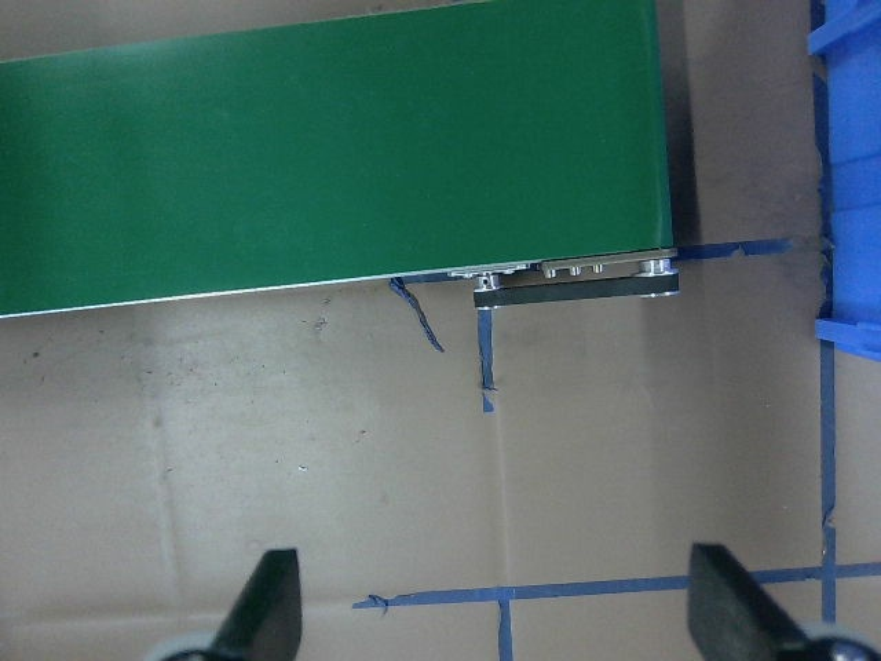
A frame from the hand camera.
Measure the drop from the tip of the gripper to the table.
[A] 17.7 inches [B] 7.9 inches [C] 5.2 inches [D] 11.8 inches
D
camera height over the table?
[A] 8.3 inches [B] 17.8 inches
B
